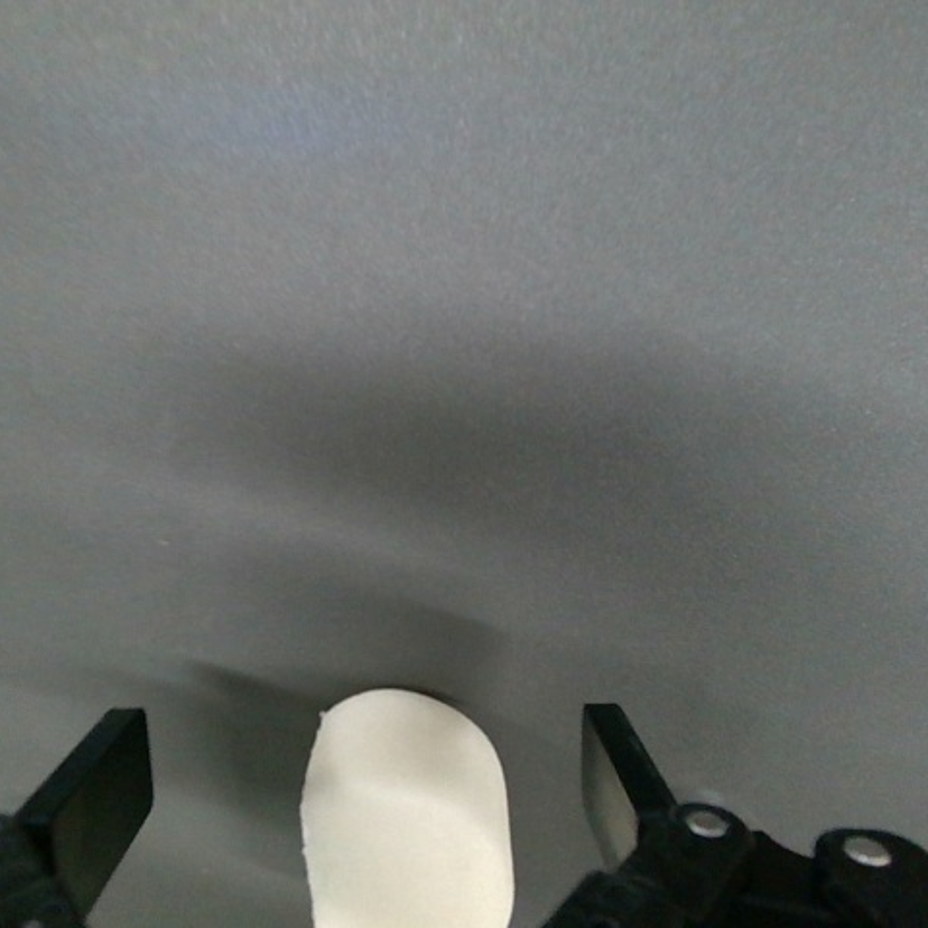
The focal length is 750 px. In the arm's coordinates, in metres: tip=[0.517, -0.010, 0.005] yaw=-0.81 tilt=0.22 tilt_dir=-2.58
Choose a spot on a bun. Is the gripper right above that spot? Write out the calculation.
Bun: pixel (408, 811)
Going straight down, the gripper lands at: (368, 755)
Offset right in the picture ~ 0.010 m
Offset up in the picture ~ 0.004 m
Picture right, in the arm's axes = (cos(yaw), sin(yaw)) = (cos(-0.81), sin(-0.81)) = (0.689, -0.724)
Picture up, in the arm's axes = (-sin(yaw), cos(yaw)) = (0.724, 0.689)
Move = offset right * picture right + offset up * picture up = 0.010 * (0.689, -0.724) + 0.004 * (0.724, 0.689) = (0.010, -0.004) m
Target = tip + move = (0.517, -0.010) + (0.010, -0.004) = (0.527, -0.014) m
Distance to move = sqrt(0.010**2 + (-0.004)**2) = 0.011 m
Lined up (within 0.02 m)? 0.011 < 0.02, so yes
